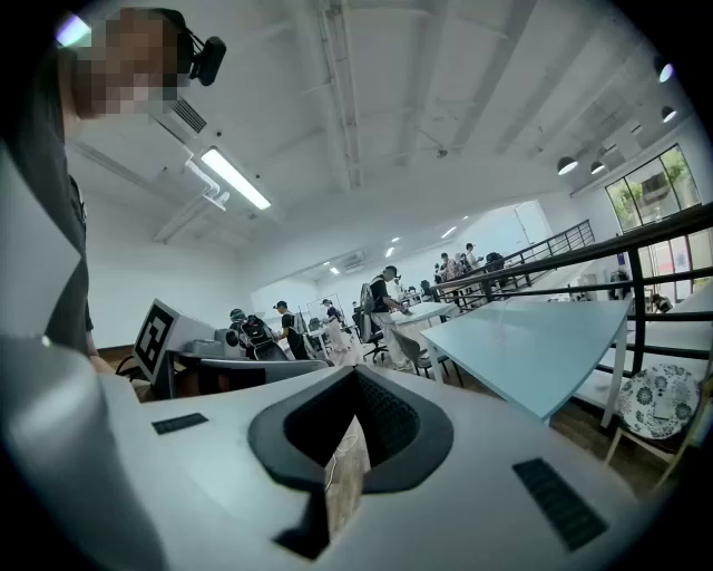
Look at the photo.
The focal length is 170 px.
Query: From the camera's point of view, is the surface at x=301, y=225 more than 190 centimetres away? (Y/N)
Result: Y.
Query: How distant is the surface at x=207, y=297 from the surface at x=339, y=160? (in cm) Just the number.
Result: 312.8
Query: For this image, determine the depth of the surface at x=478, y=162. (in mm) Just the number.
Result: 3269
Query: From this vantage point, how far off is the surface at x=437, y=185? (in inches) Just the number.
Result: 131.2
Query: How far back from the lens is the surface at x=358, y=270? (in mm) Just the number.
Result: 6222
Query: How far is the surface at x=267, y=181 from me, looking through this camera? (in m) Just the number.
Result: 2.347
